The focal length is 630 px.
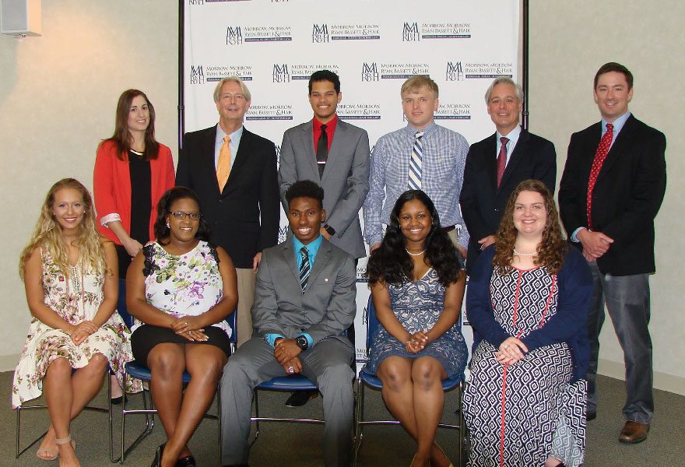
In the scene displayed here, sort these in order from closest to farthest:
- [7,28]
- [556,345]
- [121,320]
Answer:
1. [556,345]
2. [121,320]
3. [7,28]

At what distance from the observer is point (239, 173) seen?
3934mm

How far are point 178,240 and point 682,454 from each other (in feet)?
9.50

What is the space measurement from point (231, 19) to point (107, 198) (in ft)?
5.86

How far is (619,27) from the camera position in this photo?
4.71 meters

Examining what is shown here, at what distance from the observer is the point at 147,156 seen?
3.95 meters

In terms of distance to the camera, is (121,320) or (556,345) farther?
(121,320)

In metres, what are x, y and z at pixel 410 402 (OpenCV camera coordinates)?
(0.32, 0.80, 2.99)

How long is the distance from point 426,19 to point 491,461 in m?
3.18

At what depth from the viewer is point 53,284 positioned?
339 cm

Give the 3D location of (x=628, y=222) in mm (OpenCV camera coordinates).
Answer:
(1549, -57, 3428)

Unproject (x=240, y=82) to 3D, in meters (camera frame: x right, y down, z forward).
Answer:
(-0.66, -0.98, 4.10)

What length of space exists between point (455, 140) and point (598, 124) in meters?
0.84

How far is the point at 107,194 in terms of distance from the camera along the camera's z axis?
386 cm

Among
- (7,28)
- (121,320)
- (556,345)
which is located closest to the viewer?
(556,345)

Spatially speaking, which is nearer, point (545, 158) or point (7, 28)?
point (545, 158)

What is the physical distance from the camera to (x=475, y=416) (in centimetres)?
287

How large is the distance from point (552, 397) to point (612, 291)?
103 cm

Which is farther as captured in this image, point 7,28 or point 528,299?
point 7,28

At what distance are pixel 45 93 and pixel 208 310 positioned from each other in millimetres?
2862

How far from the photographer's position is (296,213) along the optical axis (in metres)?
3.38

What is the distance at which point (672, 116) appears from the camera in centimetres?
443

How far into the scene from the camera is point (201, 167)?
398 cm
